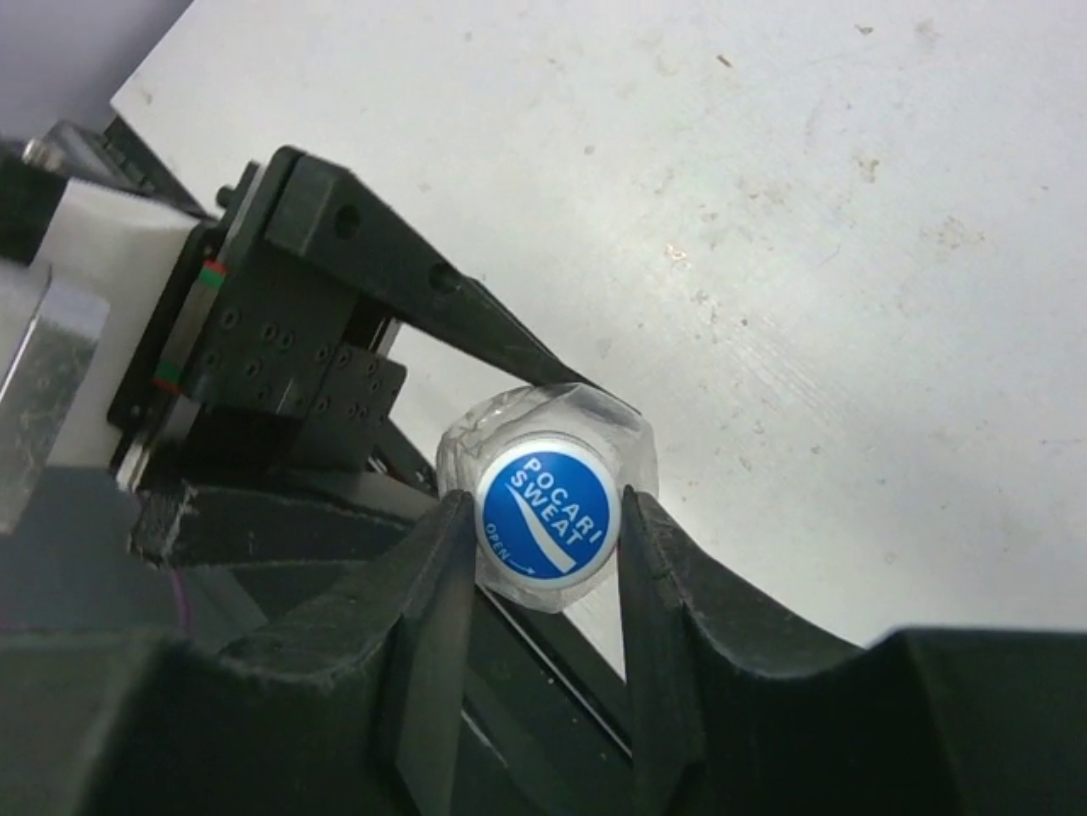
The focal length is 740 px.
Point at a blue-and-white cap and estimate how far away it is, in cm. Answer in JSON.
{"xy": [546, 514], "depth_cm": 14.2}
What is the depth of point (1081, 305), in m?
0.441
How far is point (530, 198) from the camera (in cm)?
53.3
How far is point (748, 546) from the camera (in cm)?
47.4
